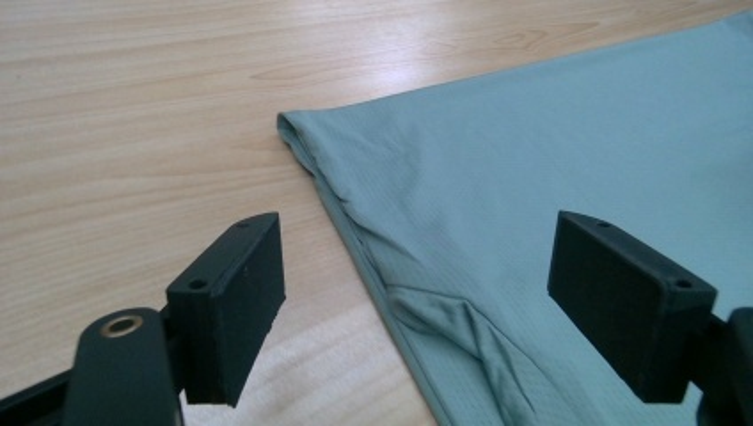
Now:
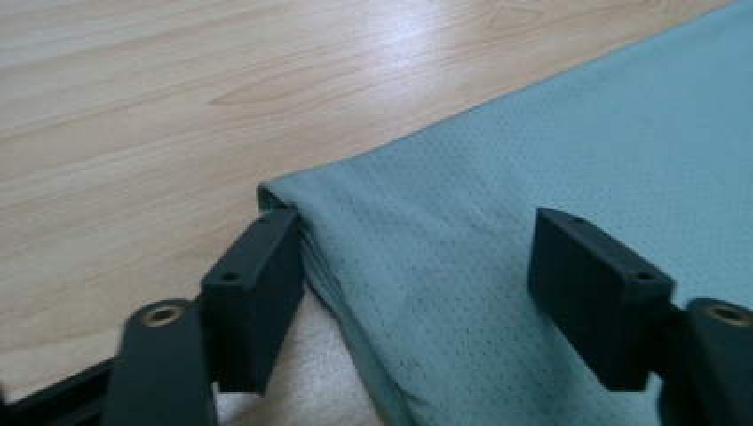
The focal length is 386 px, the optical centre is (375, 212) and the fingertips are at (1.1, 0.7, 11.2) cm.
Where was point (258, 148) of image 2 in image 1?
[278, 102]
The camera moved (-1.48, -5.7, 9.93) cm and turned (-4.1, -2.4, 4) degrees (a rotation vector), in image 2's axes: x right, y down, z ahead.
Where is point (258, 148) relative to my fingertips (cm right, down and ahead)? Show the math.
Same point in image 1: (278, 102)
Lens distortion: small
Without the rotation = (278, 102) rotated by (4.1, 2.4, -4) degrees = (285, 79)
Shift in y = 79 - 148 = -69 px
Pixels from centre = 79 - 212 = -133 px
Depth = (focal length · move down - pixels from centre · move ahead) / shift = (386 · (-5.7) - (-133) · 9.93) / (-69) = (-2200.2 - (-1320.69)) / (-69) = -879.51 / (-69) = 12.7 cm
Right of the camera = (x - centre x) · depth / focal length = (258 - 375) · 12.7 / 386 = -3.8 cm
Down from the camera = (y - centre y) · depth / focal length = (148 - 212) · 12.7 / 386 = -2.1 cm
Offset = (right, down, depth) - fingertips = (-3.8, -2.1, 12.7) - (1.1, 0.7, 11.2) = (-4.9, -2.8, 1.5) cm
Is that point where the fingertips would close? no
